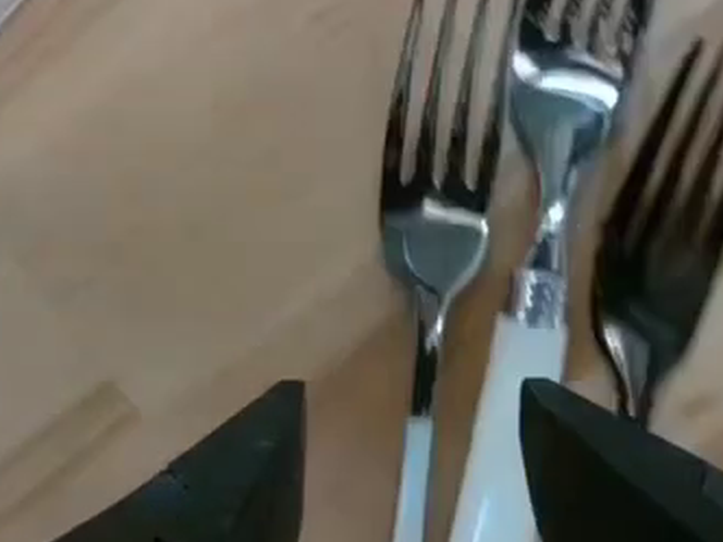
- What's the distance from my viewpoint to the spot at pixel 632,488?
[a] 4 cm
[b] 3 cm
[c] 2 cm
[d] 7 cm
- [d]
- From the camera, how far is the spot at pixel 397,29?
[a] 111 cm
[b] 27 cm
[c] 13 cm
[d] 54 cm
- [c]
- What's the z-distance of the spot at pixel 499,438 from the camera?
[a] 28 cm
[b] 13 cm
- [b]
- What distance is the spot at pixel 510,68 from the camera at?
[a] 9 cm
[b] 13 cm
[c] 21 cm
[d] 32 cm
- [b]
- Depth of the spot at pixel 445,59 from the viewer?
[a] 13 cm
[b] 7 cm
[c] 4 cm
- [a]
